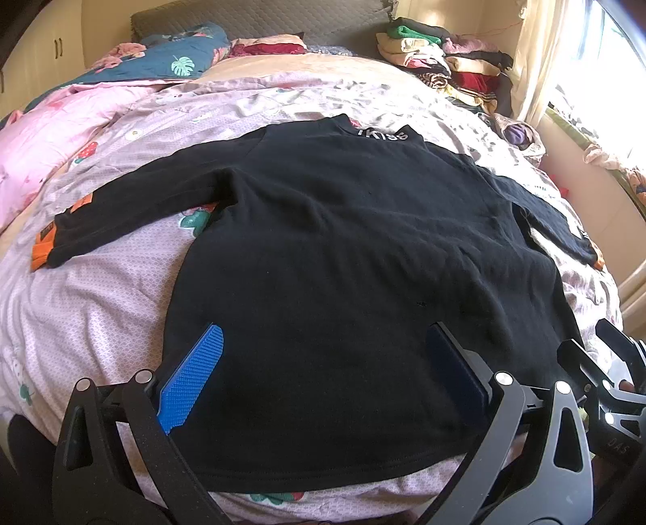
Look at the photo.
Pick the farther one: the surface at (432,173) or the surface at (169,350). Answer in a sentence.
Ranking the surface at (432,173) and the surface at (169,350) by depth, the farther comes out as the surface at (432,173).

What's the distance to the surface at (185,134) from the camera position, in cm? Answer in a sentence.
The surface at (185,134) has a depth from the camera of 33.3 centimetres.

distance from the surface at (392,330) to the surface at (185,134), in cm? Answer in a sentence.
A straight line from the surface at (392,330) to the surface at (185,134) would be 41.5 centimetres long.

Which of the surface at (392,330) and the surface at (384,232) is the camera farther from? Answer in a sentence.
Of the surface at (392,330) and the surface at (384,232), the one with the larger depth is the surface at (384,232).

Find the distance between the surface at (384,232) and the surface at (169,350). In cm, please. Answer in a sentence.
The surface at (384,232) and the surface at (169,350) are 20.1 centimetres apart.

